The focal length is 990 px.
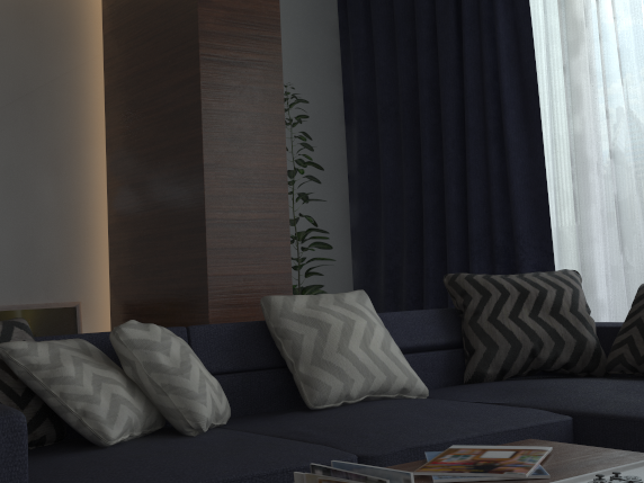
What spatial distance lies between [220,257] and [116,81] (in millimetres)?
1314

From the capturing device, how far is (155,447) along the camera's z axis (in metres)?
2.60

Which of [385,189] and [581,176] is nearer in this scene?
[581,176]

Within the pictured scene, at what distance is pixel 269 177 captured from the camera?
4.68m

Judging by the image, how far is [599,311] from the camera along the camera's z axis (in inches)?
190

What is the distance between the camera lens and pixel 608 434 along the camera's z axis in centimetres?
296

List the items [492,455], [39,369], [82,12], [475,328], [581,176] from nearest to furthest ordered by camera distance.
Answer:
[492,455], [39,369], [475,328], [581,176], [82,12]

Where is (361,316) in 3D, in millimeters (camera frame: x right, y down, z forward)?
(140, 261, 3479)

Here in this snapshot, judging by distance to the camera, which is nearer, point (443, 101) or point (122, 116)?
point (122, 116)

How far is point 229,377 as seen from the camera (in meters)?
3.33

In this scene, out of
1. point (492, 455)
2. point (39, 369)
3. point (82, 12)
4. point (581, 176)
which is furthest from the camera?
point (82, 12)

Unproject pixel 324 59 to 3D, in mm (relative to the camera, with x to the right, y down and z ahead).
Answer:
(18, -1152, 6226)

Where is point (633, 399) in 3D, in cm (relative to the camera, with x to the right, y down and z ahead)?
(96, 48, 308)

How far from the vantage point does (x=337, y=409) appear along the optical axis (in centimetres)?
323

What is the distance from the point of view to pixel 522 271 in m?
5.08

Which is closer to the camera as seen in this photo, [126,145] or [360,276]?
[126,145]

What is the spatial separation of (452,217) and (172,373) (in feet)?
9.48

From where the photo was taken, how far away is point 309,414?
3.16 m

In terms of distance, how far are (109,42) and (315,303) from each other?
8.10 ft

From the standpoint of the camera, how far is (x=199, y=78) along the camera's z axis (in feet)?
14.7

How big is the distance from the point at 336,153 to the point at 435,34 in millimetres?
1030

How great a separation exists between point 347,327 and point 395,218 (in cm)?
257

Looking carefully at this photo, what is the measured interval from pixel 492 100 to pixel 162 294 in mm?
2002
